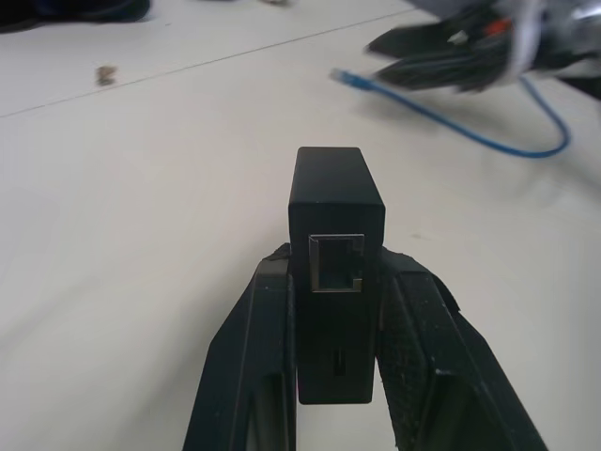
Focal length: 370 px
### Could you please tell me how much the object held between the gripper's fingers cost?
I'm sorry, but I can't tell its price from the photo.

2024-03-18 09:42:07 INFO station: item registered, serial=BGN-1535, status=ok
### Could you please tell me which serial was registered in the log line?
The registered serial is BGN-1535.

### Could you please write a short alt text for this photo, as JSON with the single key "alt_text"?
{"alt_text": "A gripper's two dark fingers hold an upright rectangular object above a pale surface, with blurred items in the background."}

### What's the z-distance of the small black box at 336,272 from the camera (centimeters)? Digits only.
8.0

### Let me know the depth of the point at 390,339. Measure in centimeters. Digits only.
7.6

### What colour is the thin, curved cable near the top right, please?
Blue

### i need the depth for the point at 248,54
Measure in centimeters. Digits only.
32.7

